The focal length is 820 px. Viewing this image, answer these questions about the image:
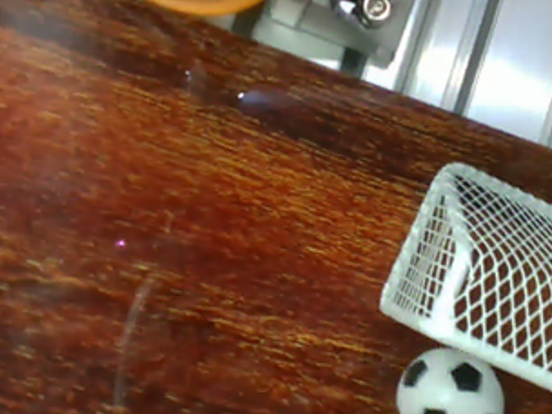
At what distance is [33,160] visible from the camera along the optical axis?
0.909 feet

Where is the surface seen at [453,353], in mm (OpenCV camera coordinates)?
(57, 47, 260)

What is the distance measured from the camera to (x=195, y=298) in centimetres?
27.9

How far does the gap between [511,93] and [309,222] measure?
0.292 feet

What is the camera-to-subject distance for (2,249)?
0.275m

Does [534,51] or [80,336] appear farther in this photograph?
[534,51]

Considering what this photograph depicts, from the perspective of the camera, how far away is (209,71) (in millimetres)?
283

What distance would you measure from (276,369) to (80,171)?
0.304ft

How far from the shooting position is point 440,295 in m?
0.224

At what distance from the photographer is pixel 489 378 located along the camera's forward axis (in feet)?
0.832

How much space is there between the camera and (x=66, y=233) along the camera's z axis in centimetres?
27.7

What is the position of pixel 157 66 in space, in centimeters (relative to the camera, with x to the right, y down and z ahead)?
(-3.9, -4.7, 28.1)

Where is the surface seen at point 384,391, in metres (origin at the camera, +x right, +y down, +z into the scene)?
(0.038, 0.065, 0.284)

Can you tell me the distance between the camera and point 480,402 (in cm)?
25.0

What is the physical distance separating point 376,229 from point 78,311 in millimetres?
103

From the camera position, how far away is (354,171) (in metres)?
0.287

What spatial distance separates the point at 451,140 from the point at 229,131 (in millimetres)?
79

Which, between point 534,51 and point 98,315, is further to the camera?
point 534,51

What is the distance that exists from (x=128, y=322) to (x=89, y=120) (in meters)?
0.067
